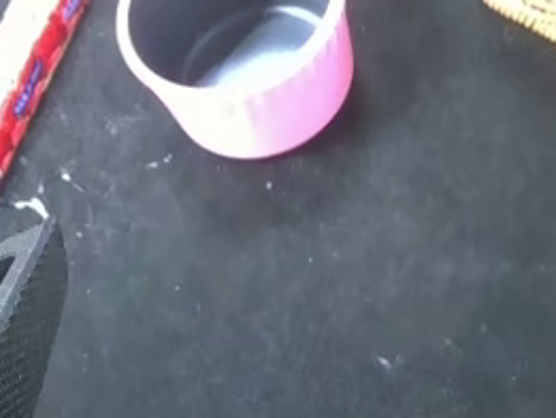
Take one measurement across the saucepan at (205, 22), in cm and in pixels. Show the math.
True span ≈ 8.5 cm
Edges: (118, 30), (343, 12)
Apparent span = √((343 − 118)² + (30 − 12)²) = 226 px
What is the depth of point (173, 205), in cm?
29.8
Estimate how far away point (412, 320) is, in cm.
25.7
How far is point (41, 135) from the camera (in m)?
0.327
